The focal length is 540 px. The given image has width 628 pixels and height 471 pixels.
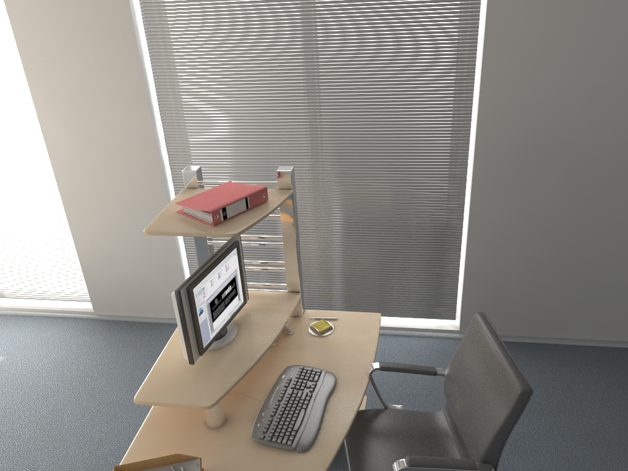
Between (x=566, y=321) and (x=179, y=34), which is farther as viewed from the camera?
(x=566, y=321)

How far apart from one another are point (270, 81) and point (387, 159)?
0.87m

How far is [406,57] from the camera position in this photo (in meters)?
3.12

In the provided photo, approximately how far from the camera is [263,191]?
243cm

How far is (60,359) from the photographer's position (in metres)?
3.87

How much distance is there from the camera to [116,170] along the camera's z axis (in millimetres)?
3670

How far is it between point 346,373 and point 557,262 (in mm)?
1773

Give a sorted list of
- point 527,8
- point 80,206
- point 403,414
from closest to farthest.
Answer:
point 403,414, point 527,8, point 80,206

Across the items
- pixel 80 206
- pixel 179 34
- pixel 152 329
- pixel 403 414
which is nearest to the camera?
pixel 403 414

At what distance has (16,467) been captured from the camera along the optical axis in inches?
120

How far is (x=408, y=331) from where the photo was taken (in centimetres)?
389

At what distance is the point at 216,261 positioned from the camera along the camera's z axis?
2.37 m

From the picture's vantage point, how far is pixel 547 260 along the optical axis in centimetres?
349

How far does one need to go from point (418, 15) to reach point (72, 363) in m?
3.21

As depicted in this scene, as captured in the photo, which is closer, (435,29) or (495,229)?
(435,29)

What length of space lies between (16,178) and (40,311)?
1122 millimetres

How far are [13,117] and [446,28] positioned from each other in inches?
113

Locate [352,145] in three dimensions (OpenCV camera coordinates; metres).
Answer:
(0.24, -0.56, 3.41)

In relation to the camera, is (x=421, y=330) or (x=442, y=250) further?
(x=421, y=330)

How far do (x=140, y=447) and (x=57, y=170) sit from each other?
229cm

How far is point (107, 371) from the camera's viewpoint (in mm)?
3730

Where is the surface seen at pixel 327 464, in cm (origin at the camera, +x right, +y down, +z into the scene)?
(5, 87, 207)

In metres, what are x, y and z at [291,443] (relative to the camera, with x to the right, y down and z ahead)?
(-0.09, 0.82, 2.14)
